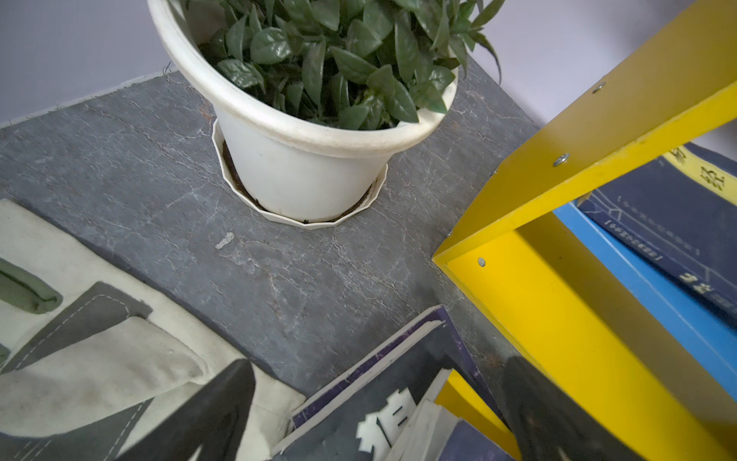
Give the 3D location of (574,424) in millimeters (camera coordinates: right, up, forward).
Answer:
(51, -46, 65)

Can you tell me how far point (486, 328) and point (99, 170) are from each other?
1.225 ft

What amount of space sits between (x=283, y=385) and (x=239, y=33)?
0.686 ft

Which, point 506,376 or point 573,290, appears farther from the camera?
point 573,290

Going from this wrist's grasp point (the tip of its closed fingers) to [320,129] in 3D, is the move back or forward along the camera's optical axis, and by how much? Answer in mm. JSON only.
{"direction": "forward", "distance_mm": 21}

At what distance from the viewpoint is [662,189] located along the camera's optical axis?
0.546 ft

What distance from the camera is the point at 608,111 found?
0.582 feet

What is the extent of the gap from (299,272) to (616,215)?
224mm

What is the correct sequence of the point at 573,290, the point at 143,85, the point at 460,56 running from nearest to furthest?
the point at 460,56 < the point at 143,85 < the point at 573,290

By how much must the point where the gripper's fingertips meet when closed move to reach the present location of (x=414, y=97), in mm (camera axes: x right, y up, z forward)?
(22, 112, 35)

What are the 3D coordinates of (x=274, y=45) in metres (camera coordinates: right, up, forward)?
(-0.043, 0.075, 0.115)

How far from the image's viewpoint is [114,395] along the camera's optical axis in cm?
14.6

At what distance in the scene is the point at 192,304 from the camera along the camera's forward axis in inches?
7.75

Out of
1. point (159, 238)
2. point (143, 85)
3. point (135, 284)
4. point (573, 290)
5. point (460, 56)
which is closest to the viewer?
point (460, 56)

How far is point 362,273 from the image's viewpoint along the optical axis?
249 millimetres

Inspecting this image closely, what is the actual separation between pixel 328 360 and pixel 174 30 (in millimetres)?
213

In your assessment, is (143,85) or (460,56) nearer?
(460,56)

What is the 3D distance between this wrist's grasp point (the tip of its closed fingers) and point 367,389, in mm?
101

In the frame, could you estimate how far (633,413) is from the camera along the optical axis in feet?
0.922

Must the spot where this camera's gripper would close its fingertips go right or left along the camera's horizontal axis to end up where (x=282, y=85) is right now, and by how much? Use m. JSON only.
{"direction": "left", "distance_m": 0.046}

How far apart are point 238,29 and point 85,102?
214 mm

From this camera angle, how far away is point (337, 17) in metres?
0.110

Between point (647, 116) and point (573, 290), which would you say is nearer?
point (647, 116)

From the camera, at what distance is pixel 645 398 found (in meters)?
0.293

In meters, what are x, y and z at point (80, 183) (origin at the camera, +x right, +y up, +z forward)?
(-0.228, 0.032, 0.201)

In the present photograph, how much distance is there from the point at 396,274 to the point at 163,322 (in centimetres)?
18.9

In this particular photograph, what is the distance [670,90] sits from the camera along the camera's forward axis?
0.421 feet
